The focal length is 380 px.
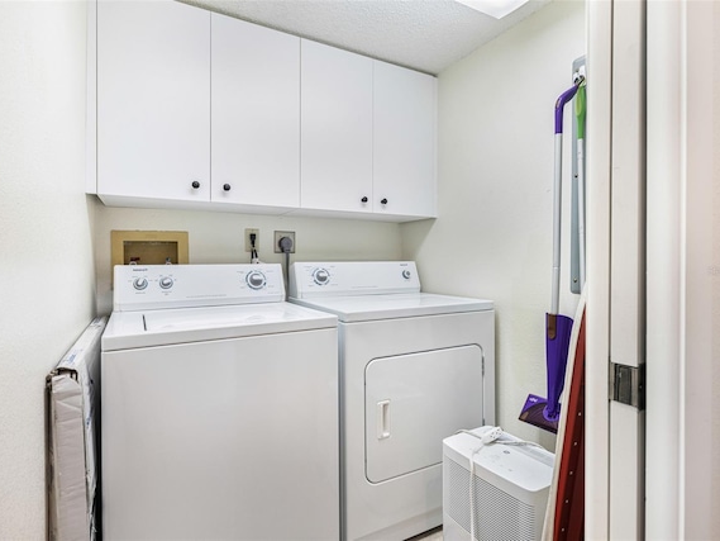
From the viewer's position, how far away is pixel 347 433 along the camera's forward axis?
1.45 metres

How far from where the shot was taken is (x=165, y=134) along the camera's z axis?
1.55m

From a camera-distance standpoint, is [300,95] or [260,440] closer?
[260,440]

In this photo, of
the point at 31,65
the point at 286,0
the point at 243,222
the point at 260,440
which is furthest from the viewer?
the point at 243,222

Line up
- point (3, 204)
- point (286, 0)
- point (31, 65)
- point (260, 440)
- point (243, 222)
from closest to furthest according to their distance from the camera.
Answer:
point (3, 204), point (31, 65), point (260, 440), point (286, 0), point (243, 222)

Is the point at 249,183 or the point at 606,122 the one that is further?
the point at 249,183

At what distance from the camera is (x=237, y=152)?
1703 mm

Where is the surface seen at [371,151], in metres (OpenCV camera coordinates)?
(0.06, -0.64, 2.05)

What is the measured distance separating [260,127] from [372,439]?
1.44m

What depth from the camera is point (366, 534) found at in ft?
4.93

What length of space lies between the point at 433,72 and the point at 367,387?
1826 millimetres

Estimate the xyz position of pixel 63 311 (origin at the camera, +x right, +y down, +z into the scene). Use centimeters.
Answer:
(-84, 12, 106)

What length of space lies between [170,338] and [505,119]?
1746mm

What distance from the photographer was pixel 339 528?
1466 mm

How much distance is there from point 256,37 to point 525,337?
185cm

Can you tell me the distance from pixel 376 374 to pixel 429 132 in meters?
1.46

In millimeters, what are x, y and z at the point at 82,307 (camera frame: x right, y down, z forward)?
(-1034, 137, 1388)

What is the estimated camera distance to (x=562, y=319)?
1.55 m

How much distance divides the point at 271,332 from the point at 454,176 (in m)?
1.40

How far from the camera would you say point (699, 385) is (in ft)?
1.94

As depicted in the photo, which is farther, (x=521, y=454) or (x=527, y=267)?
(x=527, y=267)

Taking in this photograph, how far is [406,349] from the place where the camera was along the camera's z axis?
5.18ft

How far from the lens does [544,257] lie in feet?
5.57
